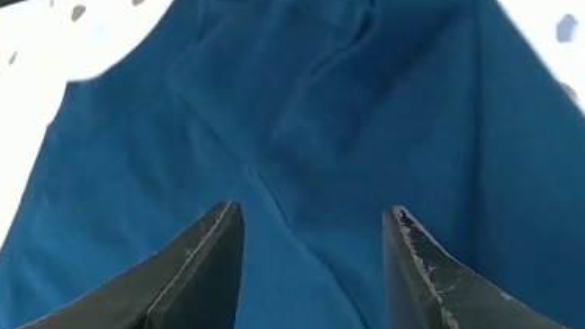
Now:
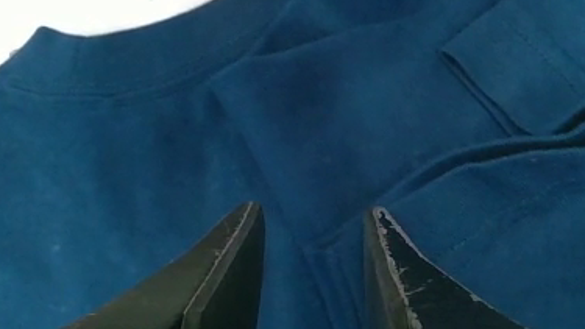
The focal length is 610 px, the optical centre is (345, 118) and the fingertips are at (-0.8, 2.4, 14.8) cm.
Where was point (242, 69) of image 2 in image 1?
[178, 65]
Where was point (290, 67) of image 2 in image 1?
[206, 52]
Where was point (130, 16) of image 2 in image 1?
[117, 51]
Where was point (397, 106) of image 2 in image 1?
[275, 54]
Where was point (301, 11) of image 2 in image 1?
[208, 6]
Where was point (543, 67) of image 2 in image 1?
out of view
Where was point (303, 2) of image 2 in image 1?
out of view
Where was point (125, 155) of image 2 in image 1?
[142, 147]
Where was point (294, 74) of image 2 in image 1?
[209, 56]
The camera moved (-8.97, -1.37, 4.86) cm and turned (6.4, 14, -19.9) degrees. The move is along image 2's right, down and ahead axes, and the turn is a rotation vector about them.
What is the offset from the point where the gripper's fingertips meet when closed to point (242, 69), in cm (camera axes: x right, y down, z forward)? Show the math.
In image 1: (178, 65)
Lens distortion: small
Without the rotation = (178, 65) rotated by (-6.4, -14, 19.9) degrees = (28, 45)
Parallax in x = 28 − 242 = -214 px
Pixels from centre = 28 − 345 = -317 px
Depth = (focal length × move right − pixels from centre × move ahead) / parallax = (610 × (-8.97) − (-317) × 4.86) / (-214) = (-5471.7 − (-1540.62)) / (-214) = -3931.08 / (-214) = 18.4 cm
Right of the camera = (x − centre x) × depth / focal length = (242 − 345) × 18.4 / 610 = -3.1 cm
Down from the camera = (y − centre y) × depth / focal length = (69 − 118) × 18.4 / 610 = -1.5 cm
Offset = (right, down, depth) − fingertips = (-3.1, -1.5, 18.4) − (-0.8, 2.4, 14.8) = (-2.3, -3.9, 3.6) cm
If I closed now, would that point be between the fingertips? no
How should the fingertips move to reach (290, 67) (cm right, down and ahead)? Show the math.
In image 1: (206, 52)
Lens distortion: small
Without the rotation = (206, 52) rotated by (-6.4, -14, 19.9) degrees = (64, 43)
Parallax in x = 64 − 290 = -226 px
Pixels from centre = 64 − 345 = -281 px
Depth = (focal length × move right − pixels from centre × move ahead) / parallax = (610 × (-8.97) − (-281) × 4.86) / (-226) = (-5471.7 − (-1365.66)) / (-226) = -4106.04 / (-226) = 18.2 cm
Right of the camera = (x − centre x) × depth / focal length = (290 − 345) × 18.2 / 610 = -1.6 cm
Down from the camera = (y − centre y) × depth / focal length = (67 − 118) × 18.2 / 610 = -1.5 cm
Offset = (right, down, depth) − fingertips = (-1.6, -1.5, 18.2) − (-0.8, 2.4, 14.8) = (-0.8, -3.9, 3.4) cm
If I closed now, would that point be between the fingertips? no
